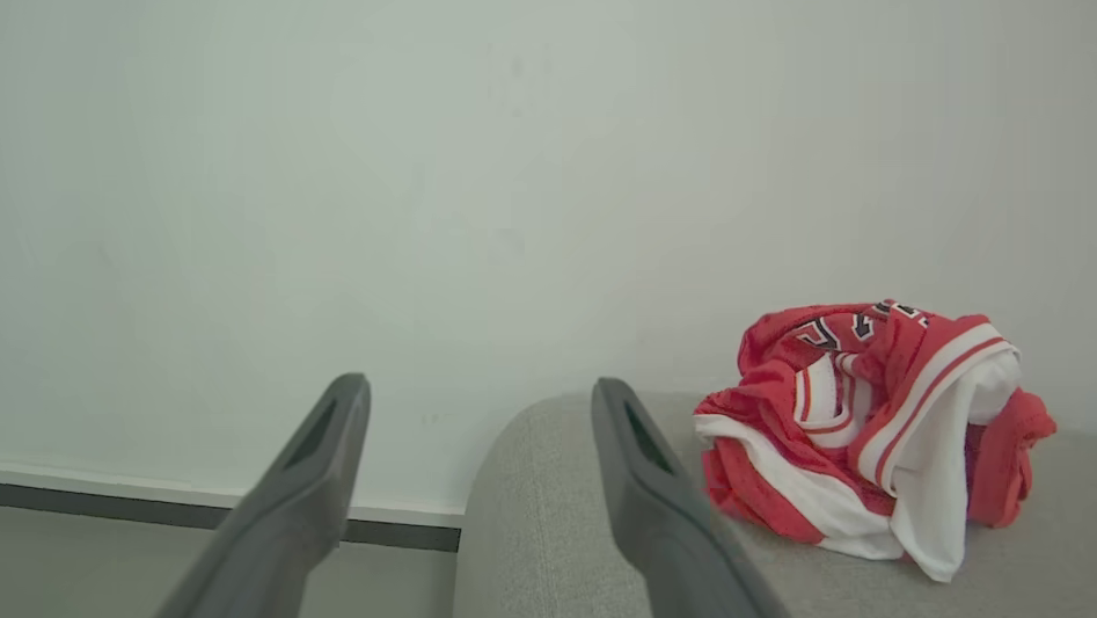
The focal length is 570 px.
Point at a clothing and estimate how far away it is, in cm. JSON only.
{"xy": [857, 429], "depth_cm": 31.5}
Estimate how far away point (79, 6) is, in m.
0.48
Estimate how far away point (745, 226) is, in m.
0.56
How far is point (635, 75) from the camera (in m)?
0.51
